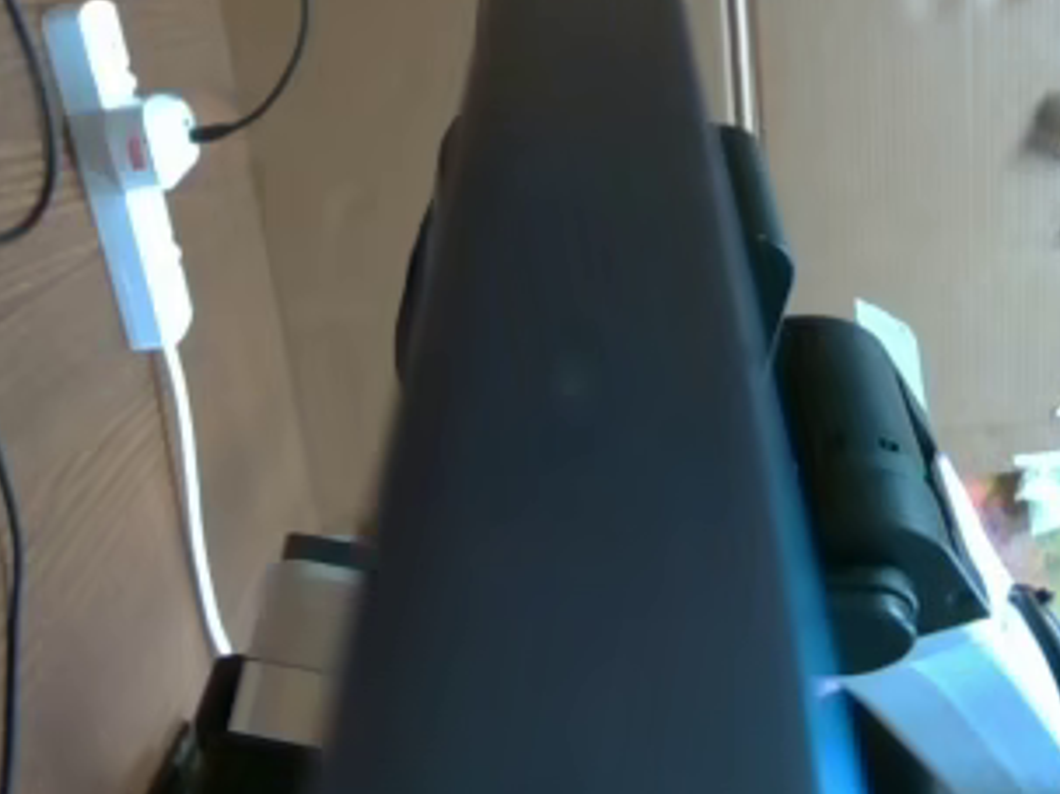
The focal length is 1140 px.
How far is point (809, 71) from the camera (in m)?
0.969
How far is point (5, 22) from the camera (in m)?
0.581
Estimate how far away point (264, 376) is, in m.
0.975
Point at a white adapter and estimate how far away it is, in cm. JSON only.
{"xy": [134, 145], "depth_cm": 63.4}
